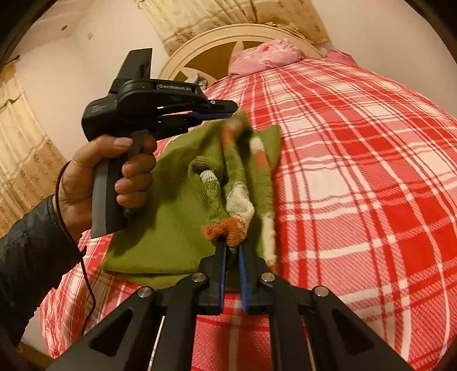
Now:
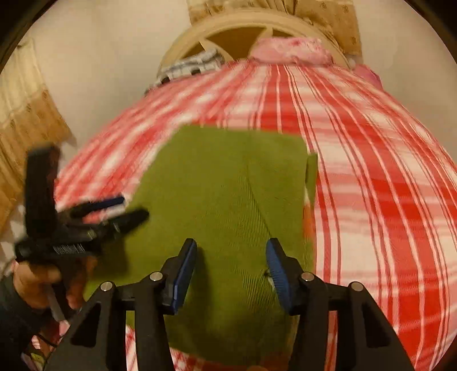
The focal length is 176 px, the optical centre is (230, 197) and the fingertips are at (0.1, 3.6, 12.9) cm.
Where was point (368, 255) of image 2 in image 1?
[337, 182]
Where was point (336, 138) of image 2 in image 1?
[300, 113]
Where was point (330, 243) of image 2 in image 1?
[297, 182]
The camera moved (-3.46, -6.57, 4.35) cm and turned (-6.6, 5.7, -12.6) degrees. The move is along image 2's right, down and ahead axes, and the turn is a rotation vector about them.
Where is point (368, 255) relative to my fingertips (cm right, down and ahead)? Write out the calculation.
Same point in image 1: (337, 182)
Lens distortion: too large to triangulate
Estimated depth ≈ 12.0 cm
Right of the camera ≈ 13.0 cm
Down from the camera ≈ 5.5 cm
From the fingertips = (right, down, depth) - fingertips = (13.0, 5.5, 12.0) - (0.1, 3.6, 12.9) = (12.9, 1.9, -0.9) cm
Between the fingers? no
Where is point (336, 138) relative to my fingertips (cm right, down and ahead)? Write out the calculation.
Same point in image 1: (300, 113)
Lens distortion: too large to triangulate
Estimated depth ≈ 24.3 cm
Right of the camera ≈ 17.7 cm
Down from the camera ≈ -9.7 cm
From the fingertips = (right, down, depth) - fingertips = (17.7, -9.7, 24.3) - (0.1, 3.6, 12.9) = (17.6, -13.3, 11.4) cm
Between the fingers? no
